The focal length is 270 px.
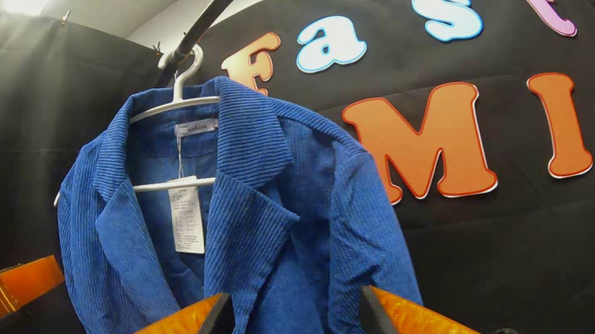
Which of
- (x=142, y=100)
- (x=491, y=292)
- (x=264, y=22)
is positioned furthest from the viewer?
(x=264, y=22)

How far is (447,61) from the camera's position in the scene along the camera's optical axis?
22.46 inches

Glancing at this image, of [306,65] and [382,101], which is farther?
[306,65]

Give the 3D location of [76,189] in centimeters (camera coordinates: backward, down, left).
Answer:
(-23.6, 2.6, 26.3)

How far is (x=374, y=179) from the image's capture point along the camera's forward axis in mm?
232

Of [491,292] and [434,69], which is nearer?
[491,292]

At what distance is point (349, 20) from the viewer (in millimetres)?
754

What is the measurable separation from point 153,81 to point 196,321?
1.298 metres

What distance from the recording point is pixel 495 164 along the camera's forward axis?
0.488m

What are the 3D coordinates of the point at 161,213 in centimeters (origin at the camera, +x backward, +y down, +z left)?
(-28.1, 6.0, 16.0)

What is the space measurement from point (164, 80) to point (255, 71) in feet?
2.166

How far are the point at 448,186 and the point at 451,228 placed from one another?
11.4 cm

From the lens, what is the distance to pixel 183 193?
0.276 metres

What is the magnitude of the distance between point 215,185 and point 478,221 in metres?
0.578

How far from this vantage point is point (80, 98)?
2.391ft

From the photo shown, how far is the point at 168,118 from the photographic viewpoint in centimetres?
28.7

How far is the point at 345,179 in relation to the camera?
22.7cm

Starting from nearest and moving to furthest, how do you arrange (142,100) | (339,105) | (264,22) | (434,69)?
(142,100), (434,69), (339,105), (264,22)

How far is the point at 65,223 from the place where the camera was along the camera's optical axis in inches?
9.35

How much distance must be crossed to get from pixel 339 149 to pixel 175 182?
0.574 feet

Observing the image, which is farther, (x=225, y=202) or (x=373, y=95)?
(x=373, y=95)

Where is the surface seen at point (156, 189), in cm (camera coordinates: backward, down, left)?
(-26.4, 2.6, 15.5)

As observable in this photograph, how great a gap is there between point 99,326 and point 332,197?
0.324m
